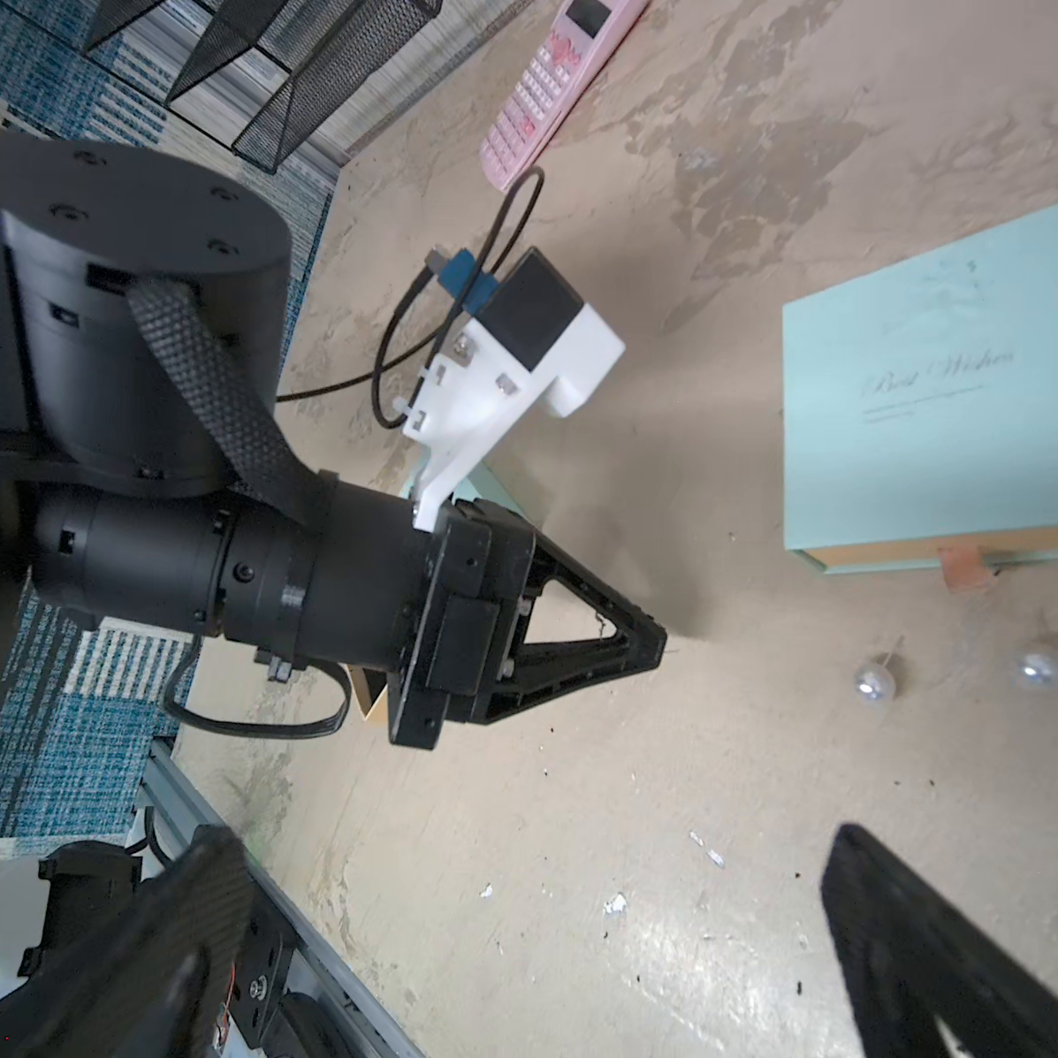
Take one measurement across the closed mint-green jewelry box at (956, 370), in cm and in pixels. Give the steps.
Actual size ≈ 9.7 cm
Opposite edges: (941, 247), (980, 552)
Apparent size = √((980 - 941)² + (552 - 247)²) = 307 px
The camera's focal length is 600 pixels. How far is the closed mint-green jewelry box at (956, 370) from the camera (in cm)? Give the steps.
Depth = focal length · actual size / apparent size = 600 · 9.7 / 307 = 19.0 cm
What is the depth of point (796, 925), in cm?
20.8
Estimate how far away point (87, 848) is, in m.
0.42
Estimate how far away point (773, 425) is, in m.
0.26
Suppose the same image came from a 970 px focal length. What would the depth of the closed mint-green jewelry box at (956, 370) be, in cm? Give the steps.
Depth = focal length · actual size / apparent size = 970 · 9.7 / 307 = 30.6 cm
